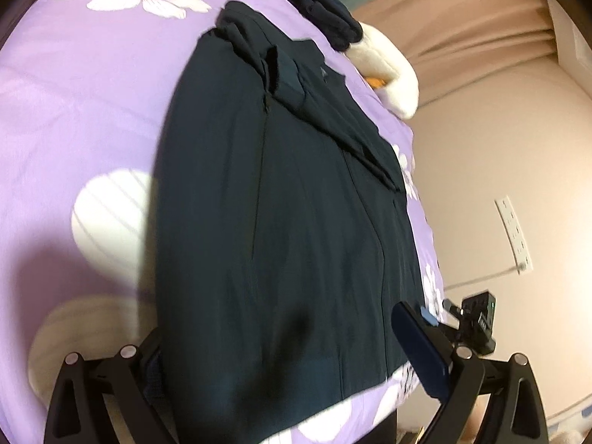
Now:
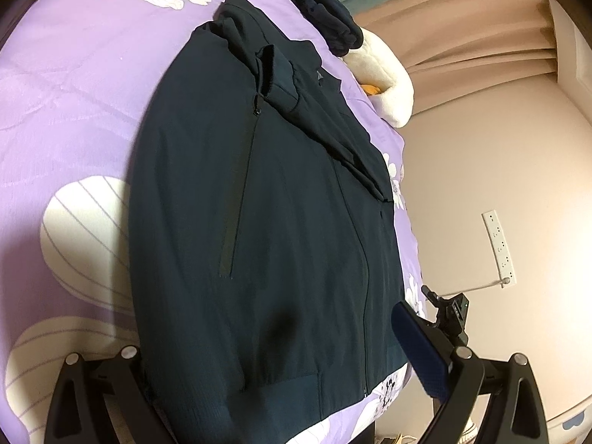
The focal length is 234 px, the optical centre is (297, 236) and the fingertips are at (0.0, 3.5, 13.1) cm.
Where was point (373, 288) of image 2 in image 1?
[390, 276]
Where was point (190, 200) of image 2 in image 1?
[211, 190]
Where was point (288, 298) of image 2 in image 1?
[307, 282]
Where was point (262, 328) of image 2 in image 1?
[283, 310]
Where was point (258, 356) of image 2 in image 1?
[278, 337]
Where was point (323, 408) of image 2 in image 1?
[344, 388]
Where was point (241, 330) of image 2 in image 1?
[262, 310]
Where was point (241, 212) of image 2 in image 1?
[259, 202]
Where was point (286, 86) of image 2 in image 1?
[293, 84]
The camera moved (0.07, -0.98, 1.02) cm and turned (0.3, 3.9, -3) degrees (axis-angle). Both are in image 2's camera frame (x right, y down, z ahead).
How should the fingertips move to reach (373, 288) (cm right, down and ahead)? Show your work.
In image 1: (390, 276)
Lens distortion: small
With the camera's turn undone = (390, 276) rotated by (-0.3, -3.9, 3) degrees = (370, 281)
Disparity in y = 281 - 288 = -7 px, too small to triangulate
Estimated depth ≈ 28.0 cm
Right of the camera ≈ 9.7 cm
Down from the camera ≈ 6.6 cm
Offset = (right, down, depth) - fingertips = (9.7, 6.6, 28.0) - (0.0, 3.5, 13.1) = (9.7, 3.1, 14.9) cm
Between the fingers? no
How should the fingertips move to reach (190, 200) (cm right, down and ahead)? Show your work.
In image 1: (211, 190)
Lens distortion: small
With the camera's turn undone = (211, 190) rotated by (-0.3, -3.9, 3) degrees = (195, 185)
Disparity in y = 185 - 200 = -15 px
Pixels from centre = 185 - 236 = -51 px
Depth = (focal length · move down - pixels from centre · move ahead) / disparity = (234 · (-0.98) - (-51) · 1.02) / (-15) = (-229.32 - (-52.02)) / (-15) = -177.3 / (-15) = 11.8 cm
Right of the camera ≈ -5.9 cm
Down from the camera ≈ -2.0 cm
Offset = (right, down, depth) - fingertips = (-5.9, -2.0, 11.8) - (0.0, 3.5, 13.1) = (-5.9, -5.5, -1.3) cm
Between the fingers? no
